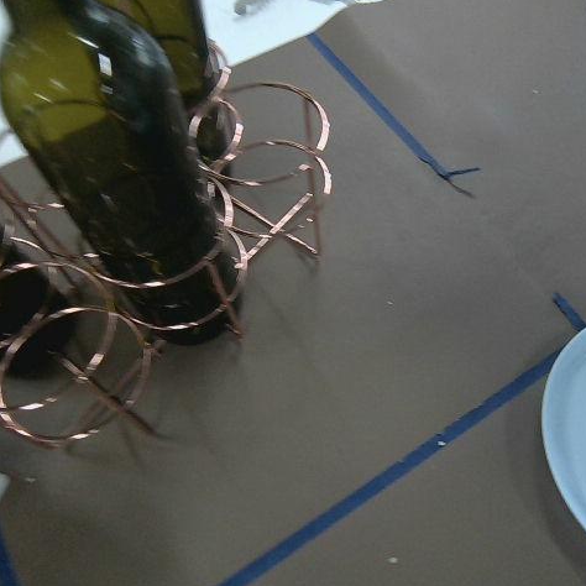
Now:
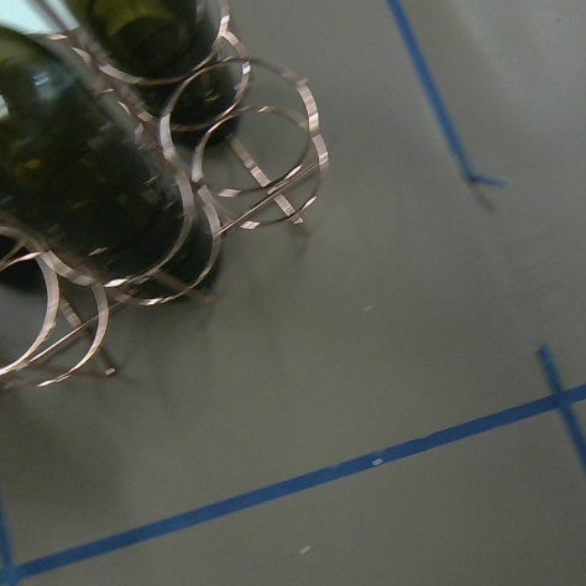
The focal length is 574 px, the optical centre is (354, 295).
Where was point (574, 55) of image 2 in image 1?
[489, 75]
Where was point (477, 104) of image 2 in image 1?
[426, 124]
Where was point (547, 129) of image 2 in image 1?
[489, 130]
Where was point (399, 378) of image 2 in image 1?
[442, 355]
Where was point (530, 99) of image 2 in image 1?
[468, 112]
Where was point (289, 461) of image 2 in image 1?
[364, 462]
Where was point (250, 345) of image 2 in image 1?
[290, 363]
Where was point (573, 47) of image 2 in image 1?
[485, 70]
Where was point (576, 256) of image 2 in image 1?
[553, 217]
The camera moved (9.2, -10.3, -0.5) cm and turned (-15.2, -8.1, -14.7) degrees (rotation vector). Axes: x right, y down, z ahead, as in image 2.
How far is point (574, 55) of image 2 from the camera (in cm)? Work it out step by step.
Match in image 1: (489, 75)
Lens distortion: small
With the camera's turn undone = (489, 75) rotated by (15.2, 8.1, 14.7) degrees = (692, -77)
Parallax in y = -77 − 55 = -132 px
Pixels from centre = -77 − 295 = -372 px
Depth = (focal length × move down − pixels from centre × move ahead) / parallax = (574 × (-10.3) − (-372) × (-0.5)) / (-132) = (-5912.2 − 186) / (-132) = -6098.2 / (-132) = 46.2 cm
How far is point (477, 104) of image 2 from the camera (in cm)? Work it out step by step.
Match in image 1: (426, 124)
Lens distortion: small
With the camera's turn undone = (426, 124) rotated by (15.2, 8.1, 14.7) degrees = (595, -29)
Parallax in y = -29 − 104 = -133 px
Pixels from centre = -29 − 295 = -324 px
Depth = (focal length × move down − pixels from centre × move ahead) / parallax = (574 × (-10.3) − (-324) × (-0.5)) / (-133) = (-5912.2 − 162) / (-133) = -6074.2 / (-133) = 45.7 cm
